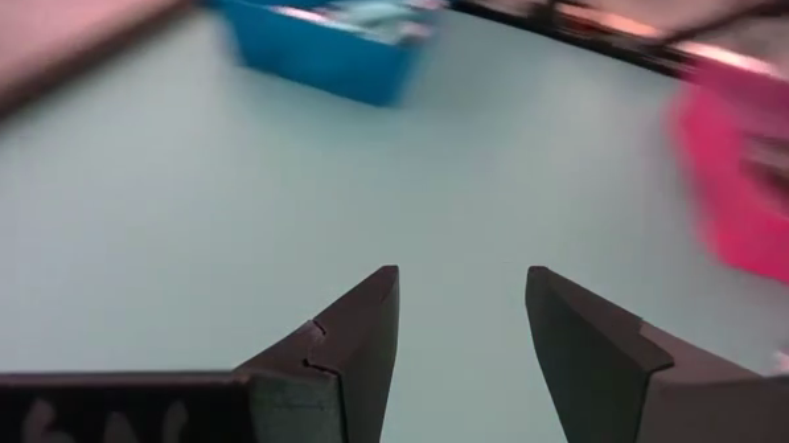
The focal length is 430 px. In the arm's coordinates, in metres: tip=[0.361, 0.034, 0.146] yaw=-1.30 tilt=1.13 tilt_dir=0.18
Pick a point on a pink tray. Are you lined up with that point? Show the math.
Pink tray: pixel (779, 237)
Going straight down, the gripper lands: below the picture
Error right in the picture ≈ 0.286 m
Error up in the picture ≈ 0.150 m
Picture right, in the arm's axes = (cos(yaw), sin(yaw)) = (cos(-1.30), sin(-1.30)) = (0.267, -0.964)
Picture up, in the arm's axes = (-sin(yaw), cos(yaw)) = (0.964, 0.267)
Move = error right × picture right + error up × picture up = 0.286 × (0.267, -0.964) + 0.150 × (0.964, 0.267) = (0.221, -0.236) m
New position = tip + move = (0.361, 0.034) + (0.221, -0.236) = (0.582, -0.202) m
Distance to move = √(0.221² + (-0.236)²) = 0.323 m
Lined up (within 0.02 m)? 0.323 ≥ 0.02, so no
